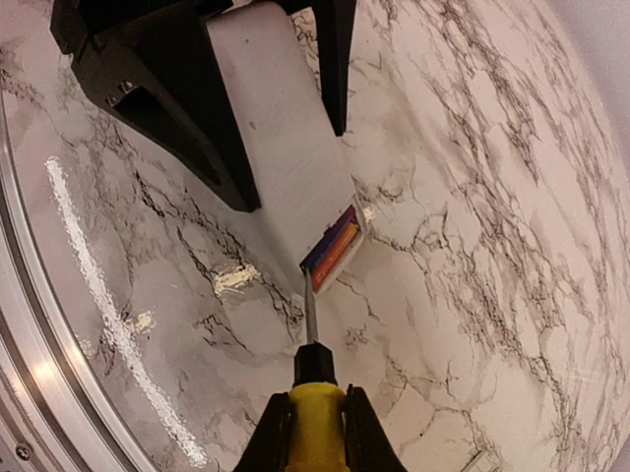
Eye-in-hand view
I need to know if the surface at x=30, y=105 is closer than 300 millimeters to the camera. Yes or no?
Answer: yes
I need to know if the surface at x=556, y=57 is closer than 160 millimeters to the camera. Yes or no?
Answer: no
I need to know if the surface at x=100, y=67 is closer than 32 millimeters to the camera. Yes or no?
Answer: no
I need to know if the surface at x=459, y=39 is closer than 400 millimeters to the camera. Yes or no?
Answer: yes
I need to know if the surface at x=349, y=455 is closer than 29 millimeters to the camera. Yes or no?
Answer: no
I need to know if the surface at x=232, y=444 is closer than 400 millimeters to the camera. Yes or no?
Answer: yes
